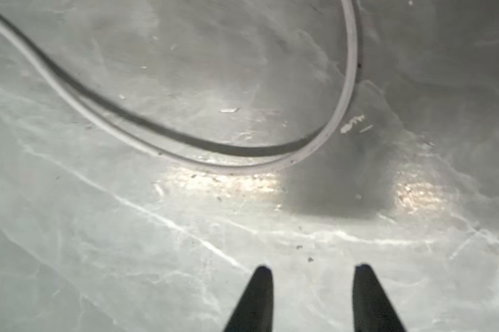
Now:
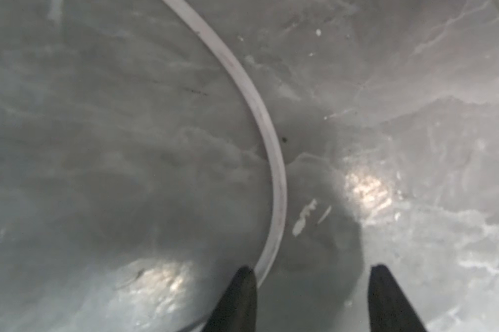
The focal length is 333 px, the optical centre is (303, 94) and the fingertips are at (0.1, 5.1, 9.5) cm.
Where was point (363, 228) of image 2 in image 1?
[388, 150]
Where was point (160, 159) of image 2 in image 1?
[277, 43]
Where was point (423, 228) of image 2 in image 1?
[430, 171]
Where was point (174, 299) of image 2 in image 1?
[251, 133]
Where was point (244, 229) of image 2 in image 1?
[311, 112]
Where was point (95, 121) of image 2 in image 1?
[248, 2]
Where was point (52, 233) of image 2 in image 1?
[199, 59]
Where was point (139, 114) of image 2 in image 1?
[275, 9]
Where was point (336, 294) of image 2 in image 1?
[353, 185]
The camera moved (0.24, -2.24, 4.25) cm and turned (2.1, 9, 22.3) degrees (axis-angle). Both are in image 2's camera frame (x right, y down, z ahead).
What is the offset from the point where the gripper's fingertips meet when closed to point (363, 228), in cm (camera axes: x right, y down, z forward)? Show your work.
Match in image 1: (388, 150)
Lens distortion: small
With the camera's turn undone = (388, 150) rotated by (-2.1, -9, -22.3) degrees = (352, 135)
Disparity in y = 135 - 228 = -93 px
Pixels from centre = 135 - 94 = 41 px
Depth = (focal length × move down - pixels from centre × move ahead) / disparity = (333 × (-2.24) - 41 × 4.25) / (-93) = (-745.92 - 174.25) / (-93) = -920.17 / (-93) = 9.9 cm
Right of the camera ≈ 1.8 cm
Down from the camera ≈ 3.7 cm
Offset = (right, down, depth) - fingertips = (1.8, 3.7, 9.9) - (0.1, 5.1, 9.5) = (1.7, -1.4, 0.4) cm
Between the fingers? maybe
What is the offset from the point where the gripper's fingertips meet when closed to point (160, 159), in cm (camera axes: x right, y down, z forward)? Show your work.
Match in image 1: (277, 43)
Lens distortion: small, but non-square pixels can throw off triangulation
Depth ≈ 9.4 cm
Right of the camera = (x - centre x) × depth / focal length = (160 - 303) × 9.4 / 333 = -4.0 cm
Down from the camera = (y - centre y) × depth / focal length = (159 - 94) × 9.4 / 333 = 1.8 cm
Offset = (right, down, depth) - fingertips = (-4.0, 1.8, 9.4) - (0.1, 5.1, 9.5) = (-4.1, -3.3, -0.1) cm
Between the fingers? no
